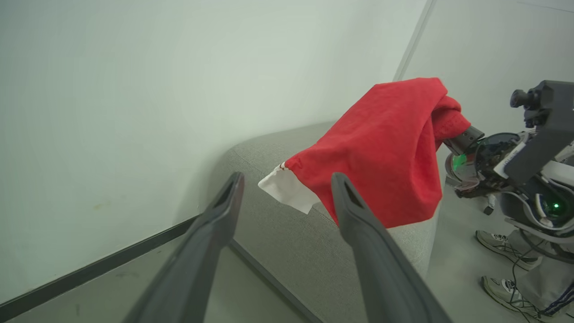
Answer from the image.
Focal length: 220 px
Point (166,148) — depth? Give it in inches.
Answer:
Somewhere near 19.9 inches.
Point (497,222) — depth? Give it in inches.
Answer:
Somewhere near 52.4 inches.
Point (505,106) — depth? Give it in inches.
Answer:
Somewhere near 51.0 inches.
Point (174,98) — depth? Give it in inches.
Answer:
Somewhere near 18.2 inches.
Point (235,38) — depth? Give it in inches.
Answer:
Somewhere near 19.6 inches.
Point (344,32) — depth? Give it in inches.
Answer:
Somewhere near 32.4 inches.
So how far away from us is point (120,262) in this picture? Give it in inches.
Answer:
The depth is 21.7 inches.
